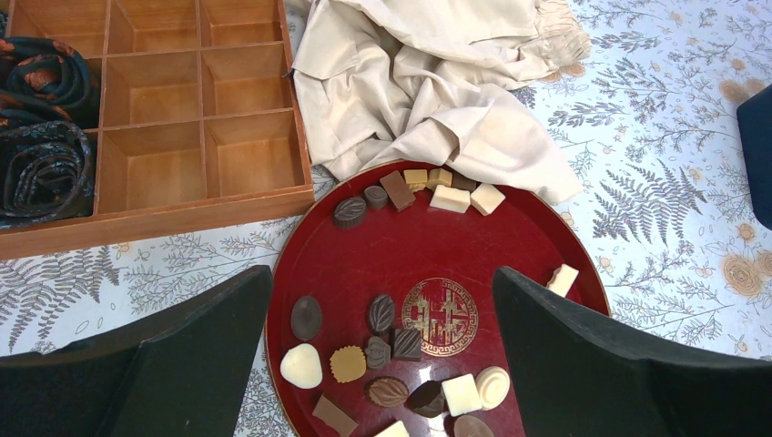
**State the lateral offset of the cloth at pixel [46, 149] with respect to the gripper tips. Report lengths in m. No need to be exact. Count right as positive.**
-0.28

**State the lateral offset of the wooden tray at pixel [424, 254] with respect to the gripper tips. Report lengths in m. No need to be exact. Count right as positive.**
+0.04

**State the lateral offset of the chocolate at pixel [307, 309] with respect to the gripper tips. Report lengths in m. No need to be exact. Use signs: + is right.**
-0.06

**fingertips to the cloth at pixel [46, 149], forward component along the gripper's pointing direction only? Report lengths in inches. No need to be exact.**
7

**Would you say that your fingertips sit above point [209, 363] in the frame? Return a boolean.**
true

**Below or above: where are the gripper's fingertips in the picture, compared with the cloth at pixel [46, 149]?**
below

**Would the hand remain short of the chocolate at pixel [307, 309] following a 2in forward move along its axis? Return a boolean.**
true

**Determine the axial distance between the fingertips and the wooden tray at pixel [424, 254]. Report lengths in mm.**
134

